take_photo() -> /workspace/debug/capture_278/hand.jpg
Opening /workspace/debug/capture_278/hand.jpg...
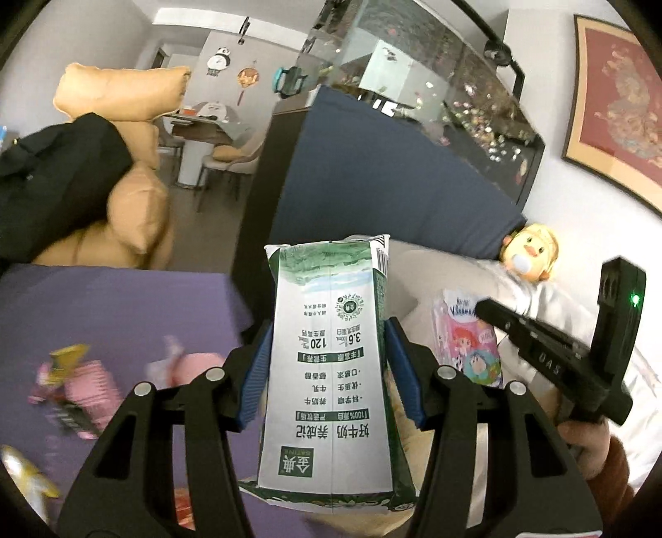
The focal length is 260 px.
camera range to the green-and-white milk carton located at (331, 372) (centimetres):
10
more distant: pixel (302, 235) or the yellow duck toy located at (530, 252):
yellow duck toy located at (530, 252)
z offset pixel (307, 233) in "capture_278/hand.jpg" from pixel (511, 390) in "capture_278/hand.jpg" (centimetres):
45
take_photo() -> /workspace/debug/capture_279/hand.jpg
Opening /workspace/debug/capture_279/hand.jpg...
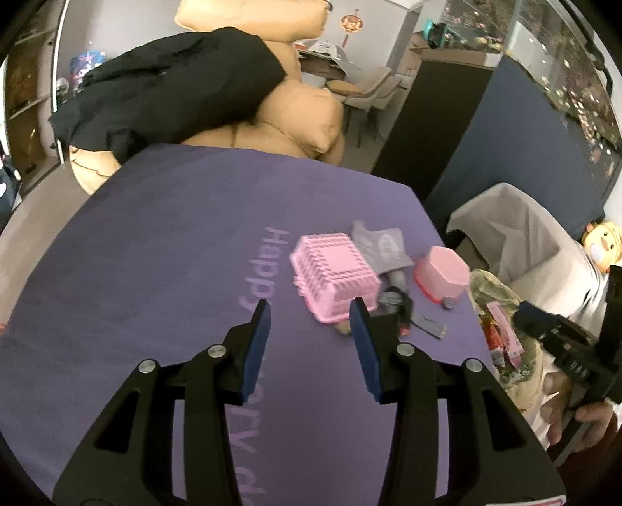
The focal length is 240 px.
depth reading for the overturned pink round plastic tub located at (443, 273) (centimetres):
22
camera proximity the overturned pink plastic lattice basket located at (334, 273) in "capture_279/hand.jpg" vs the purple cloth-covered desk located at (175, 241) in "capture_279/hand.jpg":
overturned pink plastic lattice basket
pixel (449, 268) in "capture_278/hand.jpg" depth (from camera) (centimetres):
51
